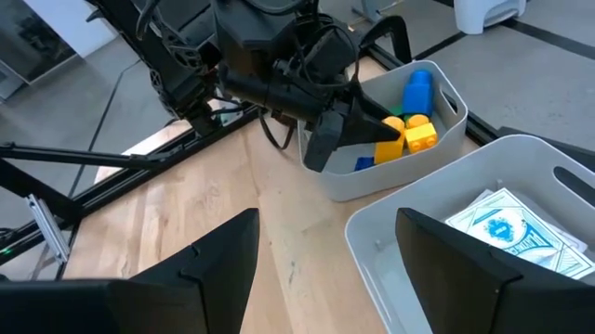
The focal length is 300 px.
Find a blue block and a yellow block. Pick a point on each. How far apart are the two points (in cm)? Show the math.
Blue block: pixel (418, 94), depth ≈ 38.7 cm
Yellow block: pixel (420, 135), depth ≈ 34.2 cm
Gap in the image plane ≈ 6.1 cm
Depth gap = 38.7 - 34.2 = 4.5 cm
Distance = √(gap in the image plane² + depth gap²) = √(6.1² + 4.5²) = 7.6 cm
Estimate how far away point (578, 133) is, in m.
1.184
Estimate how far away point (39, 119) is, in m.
4.289
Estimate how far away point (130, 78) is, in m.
3.963
